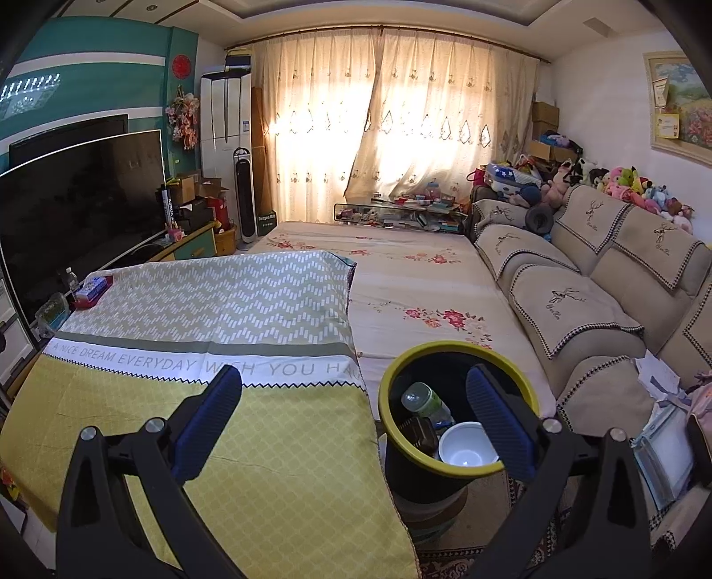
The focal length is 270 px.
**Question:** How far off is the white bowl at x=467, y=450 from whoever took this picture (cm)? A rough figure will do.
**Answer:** It's 35 centimetres away.

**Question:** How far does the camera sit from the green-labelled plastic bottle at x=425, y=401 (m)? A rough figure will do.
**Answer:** That's 0.39 metres.

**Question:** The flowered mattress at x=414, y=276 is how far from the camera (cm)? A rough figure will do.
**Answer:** Approximately 164 centimetres.

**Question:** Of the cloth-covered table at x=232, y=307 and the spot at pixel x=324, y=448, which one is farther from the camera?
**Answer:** It's the cloth-covered table at x=232, y=307.

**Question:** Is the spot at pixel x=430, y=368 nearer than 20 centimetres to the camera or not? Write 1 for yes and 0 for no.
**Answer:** 0

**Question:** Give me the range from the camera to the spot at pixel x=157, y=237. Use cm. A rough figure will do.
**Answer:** It's about 168 centimetres away.

